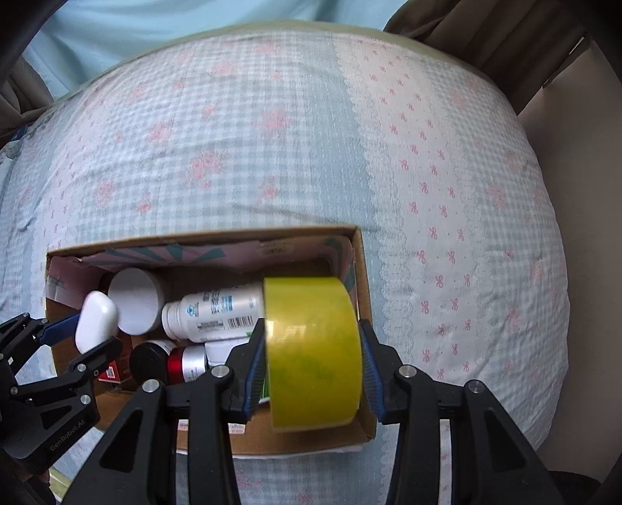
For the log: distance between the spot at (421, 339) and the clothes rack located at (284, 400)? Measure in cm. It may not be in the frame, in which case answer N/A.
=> N/A
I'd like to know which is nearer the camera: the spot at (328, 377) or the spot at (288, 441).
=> The spot at (328, 377).
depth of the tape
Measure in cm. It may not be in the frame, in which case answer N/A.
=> About 8.4 cm.
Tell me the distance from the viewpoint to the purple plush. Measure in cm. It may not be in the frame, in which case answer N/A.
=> N/A
